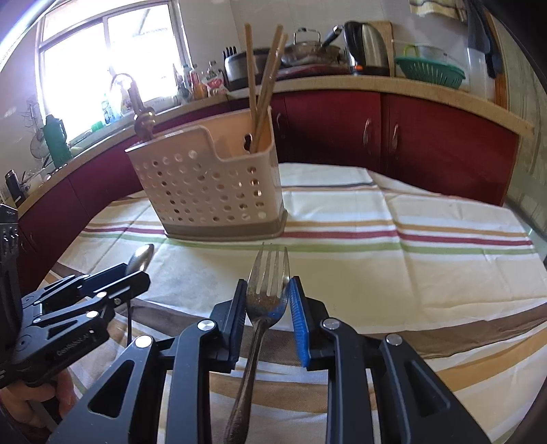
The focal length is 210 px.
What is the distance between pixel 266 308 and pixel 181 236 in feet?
0.718

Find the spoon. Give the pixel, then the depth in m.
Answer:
(140, 258), 0.170 m

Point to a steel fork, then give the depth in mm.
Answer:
(266,305), 111 mm

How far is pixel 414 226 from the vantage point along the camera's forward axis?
223 mm

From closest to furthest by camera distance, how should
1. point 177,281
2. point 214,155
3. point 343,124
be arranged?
point 214,155, point 177,281, point 343,124

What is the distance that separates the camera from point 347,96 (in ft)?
1.479

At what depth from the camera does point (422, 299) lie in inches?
5.90

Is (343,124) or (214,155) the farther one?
(343,124)

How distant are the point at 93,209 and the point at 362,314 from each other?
3.053ft

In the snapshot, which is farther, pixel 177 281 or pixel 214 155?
pixel 177 281

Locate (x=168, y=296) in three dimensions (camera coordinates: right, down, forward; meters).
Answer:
(-0.111, 0.071, 0.209)

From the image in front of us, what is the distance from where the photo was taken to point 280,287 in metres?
0.117

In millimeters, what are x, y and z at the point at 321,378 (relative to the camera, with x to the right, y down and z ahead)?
(41, 108, 125)

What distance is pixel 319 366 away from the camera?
2.57 inches

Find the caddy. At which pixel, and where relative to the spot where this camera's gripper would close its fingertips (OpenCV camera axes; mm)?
[205,191], offset (-71, -84, 97)

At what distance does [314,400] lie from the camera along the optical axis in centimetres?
11.2

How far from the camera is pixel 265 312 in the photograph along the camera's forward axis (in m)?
0.112

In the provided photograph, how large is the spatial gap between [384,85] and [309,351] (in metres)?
0.558

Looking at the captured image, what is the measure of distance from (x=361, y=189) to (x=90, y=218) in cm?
93.2

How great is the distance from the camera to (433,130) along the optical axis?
335 mm
